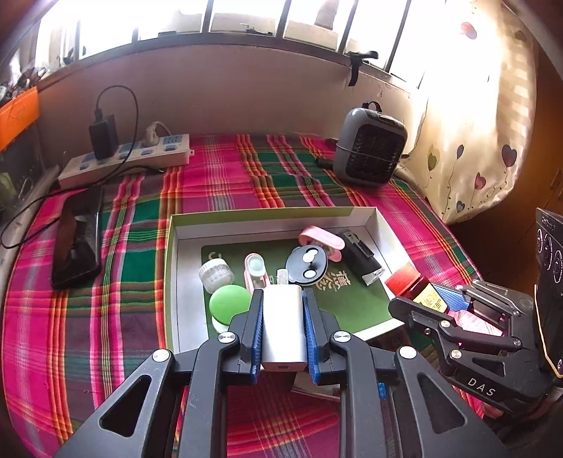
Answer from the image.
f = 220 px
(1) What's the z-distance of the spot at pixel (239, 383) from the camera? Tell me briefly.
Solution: Roughly 0.066 meters.
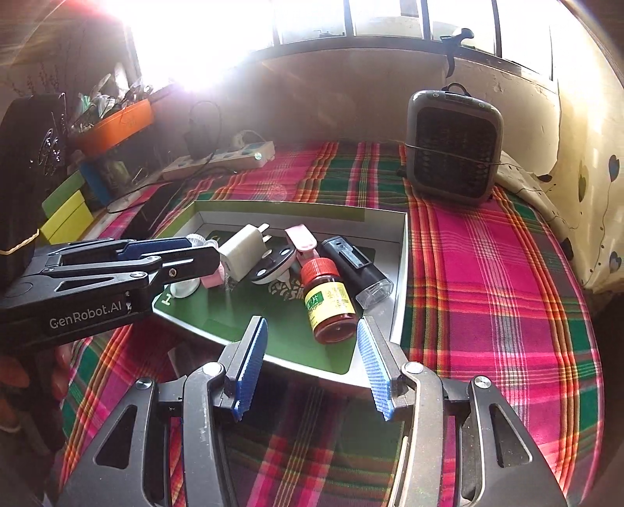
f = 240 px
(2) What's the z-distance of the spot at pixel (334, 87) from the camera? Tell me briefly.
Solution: Roughly 0.353 meters.
